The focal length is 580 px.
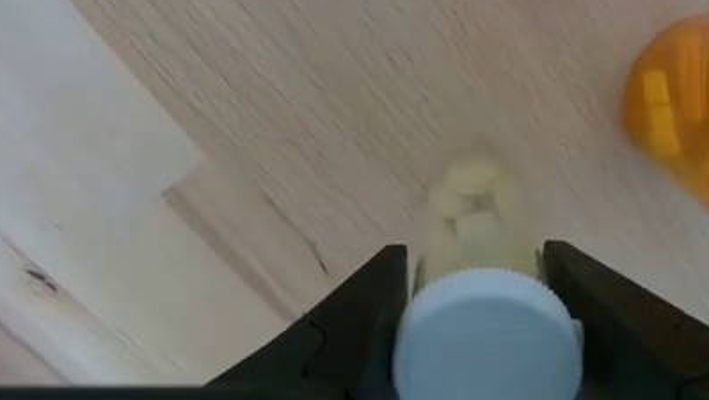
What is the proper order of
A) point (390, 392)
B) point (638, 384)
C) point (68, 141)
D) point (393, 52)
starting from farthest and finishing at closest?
point (68, 141) > point (393, 52) > point (390, 392) > point (638, 384)

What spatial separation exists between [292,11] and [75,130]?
9.6 cm

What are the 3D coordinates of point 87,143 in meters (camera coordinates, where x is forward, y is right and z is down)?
(0.191, -0.084, -0.018)

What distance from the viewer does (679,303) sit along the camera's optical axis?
0.15 m

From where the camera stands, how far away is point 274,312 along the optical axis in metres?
0.21

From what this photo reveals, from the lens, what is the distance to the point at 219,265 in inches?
8.05

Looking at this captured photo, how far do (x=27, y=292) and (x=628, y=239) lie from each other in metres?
0.20

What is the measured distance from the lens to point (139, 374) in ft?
0.73

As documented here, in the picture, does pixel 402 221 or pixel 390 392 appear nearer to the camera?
pixel 390 392

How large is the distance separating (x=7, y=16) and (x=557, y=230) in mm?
171

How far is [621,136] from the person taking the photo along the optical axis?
0.14 m

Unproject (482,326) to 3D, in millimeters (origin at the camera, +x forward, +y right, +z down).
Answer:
(75, 17, 16)

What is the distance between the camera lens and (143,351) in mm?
218

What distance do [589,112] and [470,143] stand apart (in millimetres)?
30

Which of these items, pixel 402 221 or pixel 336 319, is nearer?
pixel 336 319

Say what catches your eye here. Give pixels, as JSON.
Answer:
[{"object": "small yellowish medicine bottle", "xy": [470, 210]}]

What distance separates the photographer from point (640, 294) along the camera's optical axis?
78mm

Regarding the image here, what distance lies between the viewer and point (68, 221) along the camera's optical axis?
0.659 ft
